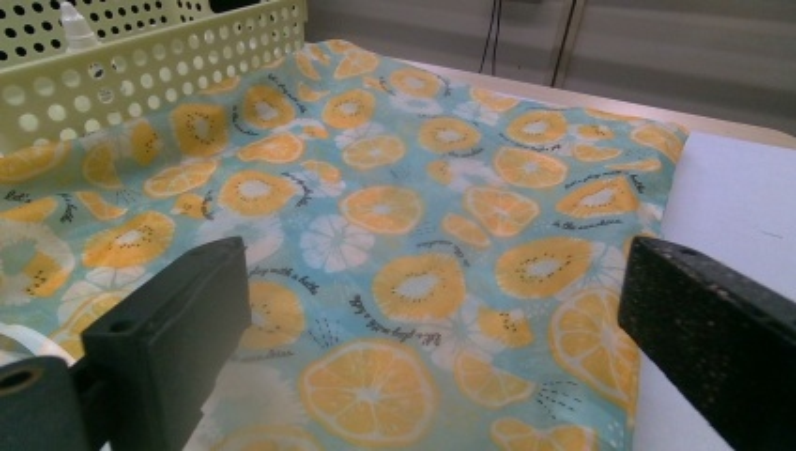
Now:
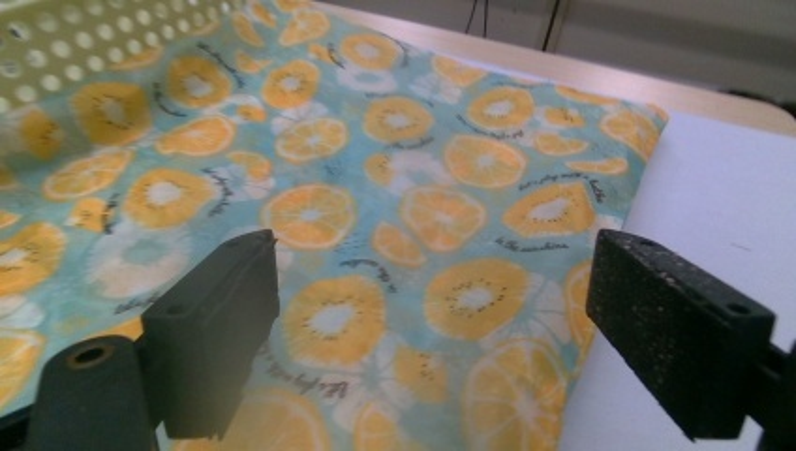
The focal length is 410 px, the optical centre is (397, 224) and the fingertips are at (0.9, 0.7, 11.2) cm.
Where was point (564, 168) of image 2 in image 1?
[603, 169]
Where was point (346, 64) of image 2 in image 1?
[397, 93]
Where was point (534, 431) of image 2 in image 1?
[618, 357]
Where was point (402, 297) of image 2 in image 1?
[476, 270]
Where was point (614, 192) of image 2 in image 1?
[652, 185]
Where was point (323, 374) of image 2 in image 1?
[418, 328]
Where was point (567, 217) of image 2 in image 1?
[615, 201]
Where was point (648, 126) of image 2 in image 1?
[672, 138]
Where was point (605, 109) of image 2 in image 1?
[632, 125]
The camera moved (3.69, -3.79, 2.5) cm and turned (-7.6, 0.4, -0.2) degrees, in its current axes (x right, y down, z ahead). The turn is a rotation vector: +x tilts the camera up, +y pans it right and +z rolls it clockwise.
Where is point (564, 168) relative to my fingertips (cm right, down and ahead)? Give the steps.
Same point in image 1: (603, 169)
Lens distortion: small
With the camera's turn undone = (603, 169) rotated by (7.6, -0.4, 0.2) degrees = (605, 113)
Shift in y = 113 - 168 = -55 px
Pixels from centre = 113 - 224 = -111 px
Depth = (focal length * move down - pixels from centre * move ahead) / shift = (410 * (-3.79) - (-111) * 2.5) / (-55) = (-1553.9 - (-277.5)) / (-55) = -1276.4 / (-55) = 23.2 cm
Right of the camera = (x - centre x) * depth / focal length = (564 - 397) * 23.2 / 410 = 9.4 cm
Down from the camera = (y - centre y) * depth / focal length = (168 - 224) * 23.2 / 410 = -3.2 cm
Offset = (right, down, depth) - fingertips = (9.4, -3.2, 23.2) - (0.9, 0.7, 11.2) = (8.5, -3.9, 12.0) cm
Between the fingers? no
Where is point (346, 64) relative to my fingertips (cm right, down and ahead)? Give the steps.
Same point in image 1: (397, 93)
Lens distortion: small
With the camera's turn undone = (397, 93) rotated by (7.6, -0.4, 0.2) degrees = (395, 30)
Shift in x = 395 - 346 = 49 px
Pixels from centre = 395 - 397 = -2 px
Depth = (focal length * move right - pixels from centre * move ahead) / shift = (410 * 3.69 - (-2) * 2.5) / 49 = (1512.9 - (-5)) / 49 = 1517.9 / 49 = 31.0 cm
Right of the camera = (x - centre x) * depth / focal length = (346 - 397) * 31.0 / 410 = -3.9 cm
Down from the camera = (y - centre y) * depth / focal length = (64 - 224) * 31.0 / 410 = -12.1 cm
Offset = (right, down, depth) - fingertips = (-3.9, -12.1, 31.0) - (0.9, 0.7, 11.2) = (-4.8, -12.8, 19.8) cm
Between the fingers? no
